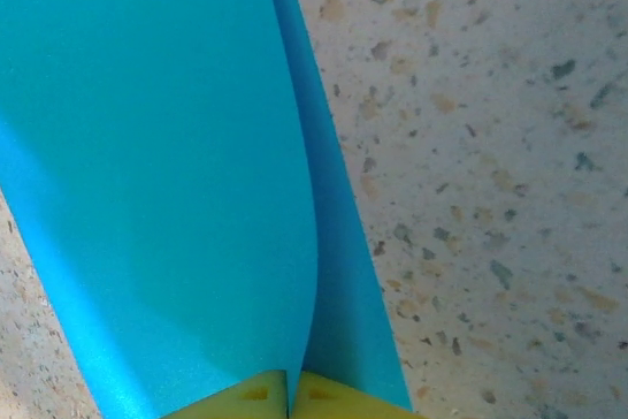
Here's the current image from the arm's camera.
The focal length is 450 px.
Prompt: How far is the blue paper near <167, 176> from the tool's pointing line, up or down, in the wrist camera image?
Options: up: 4.0 cm | down: 4.0 cm
Response: up: 4.0 cm

Prompt: Compute the distance along the gripper's forward axis from the finger tips to the blue paper near <167, 176>.
Options: 2.1 cm | 5.9 cm | 3.5 cm
Response: 2.1 cm

Prompt: left/right distance from the fingertips to the blue paper near <167, 176>
Options: left: 2.6 cm | right: 2.6 cm
Response: left: 2.6 cm

